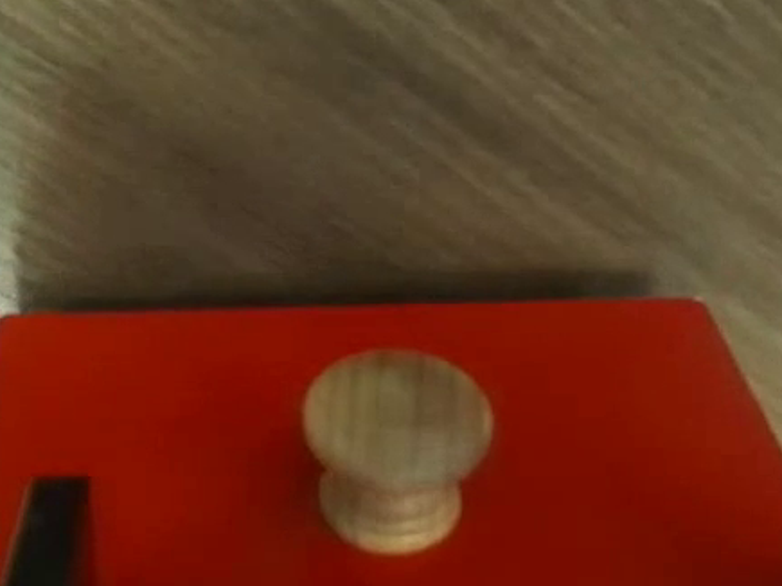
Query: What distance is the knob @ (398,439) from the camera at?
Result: 16.6 cm
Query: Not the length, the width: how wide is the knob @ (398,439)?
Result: 2.2 cm
